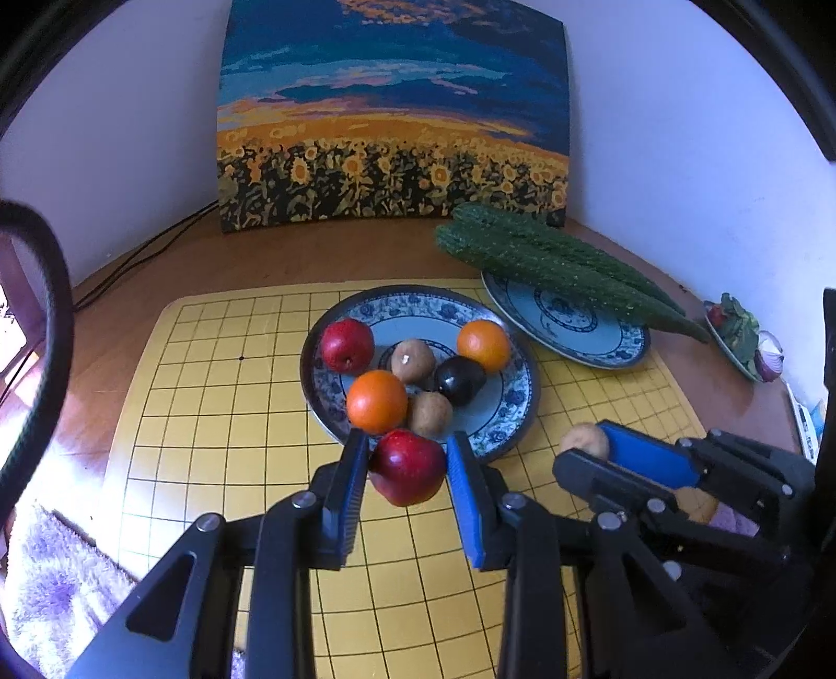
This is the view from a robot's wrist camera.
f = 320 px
### What's the camera's distance to the red apple at x=407, y=466? No need to be exact.
11 cm

### How wide is the red apple at x=407, y=466 where the fingers would close on it? No need to be exact.
3 cm

### Checking: how far is the fruit plate at x=509, y=418 from my camera right now? No need to be exact.
18 cm

